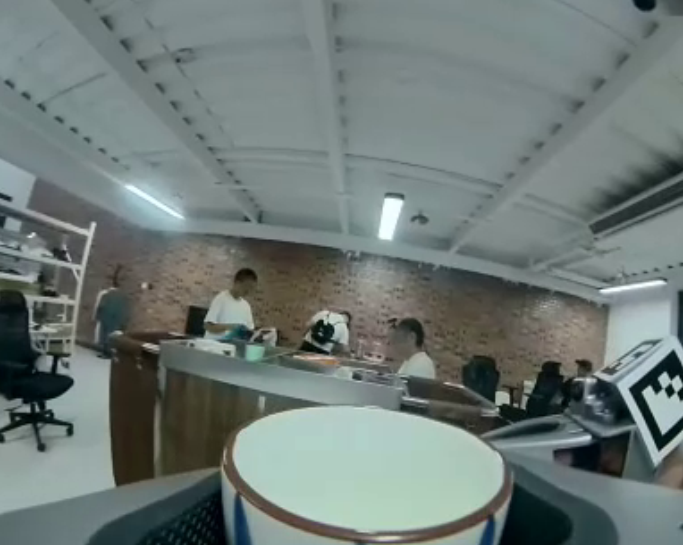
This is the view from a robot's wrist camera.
So how far away from us is the spot at pixel x=415, y=354 in this picture?
A: 1.91 metres
B: 1.25 metres
A
How far is the spot at pixel x=279, y=342 from me, looking through this camera?
A: 3.96 metres
B: 2.14 metres
A
How far would I have to move to get from the spot at pixel x=276, y=127 to the spot at pixel x=279, y=342 in a straight line?
A: 2.87 metres
B: 1.48 metres
A
Give me the depth of the spot at pixel x=288, y=299.
A: 4.12 metres
B: 2.12 metres
A
Compare the spot at pixel x=152, y=402 with the spot at pixel x=195, y=272: which one is closer to the camera?
A: the spot at pixel x=195, y=272
B: the spot at pixel x=152, y=402
B
What's the distance from my viewpoint to the spot at pixel x=295, y=147?
A: 1.83 metres
B: 2.67 metres
C: 0.86 metres
D: 1.26 metres
B
How much is the distance from the spot at pixel x=415, y=354 to the spot at pixel x=295, y=147?
A: 1.21 metres
B: 7.92 metres
C: 4.23 metres
D: 2.26 metres
D
